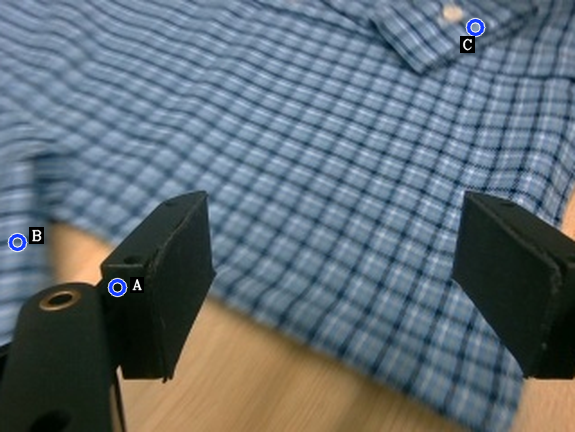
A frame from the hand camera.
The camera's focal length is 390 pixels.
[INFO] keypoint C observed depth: 19.4 centimetres.
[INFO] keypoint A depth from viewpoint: 7.0 centimetres.
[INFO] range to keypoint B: 15.0 centimetres.
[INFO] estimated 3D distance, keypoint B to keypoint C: 22.8 centimetres.
